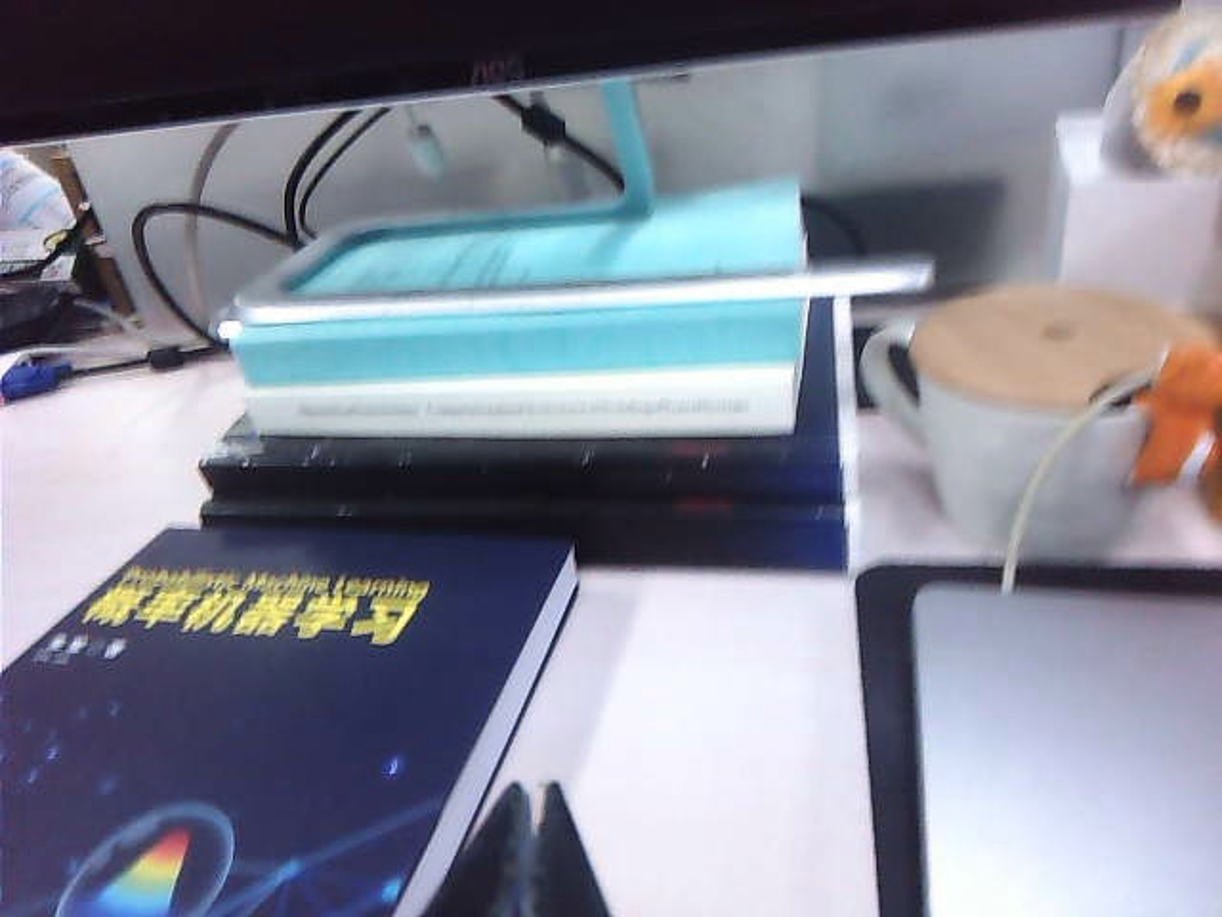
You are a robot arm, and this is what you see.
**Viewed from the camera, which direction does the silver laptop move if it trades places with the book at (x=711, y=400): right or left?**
left

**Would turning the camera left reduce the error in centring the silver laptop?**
no

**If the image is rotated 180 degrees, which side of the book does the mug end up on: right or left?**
left

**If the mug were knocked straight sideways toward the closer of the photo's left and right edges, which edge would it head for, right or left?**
right

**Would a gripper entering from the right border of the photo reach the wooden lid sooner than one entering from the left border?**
yes

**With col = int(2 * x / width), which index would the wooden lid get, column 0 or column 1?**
column 1

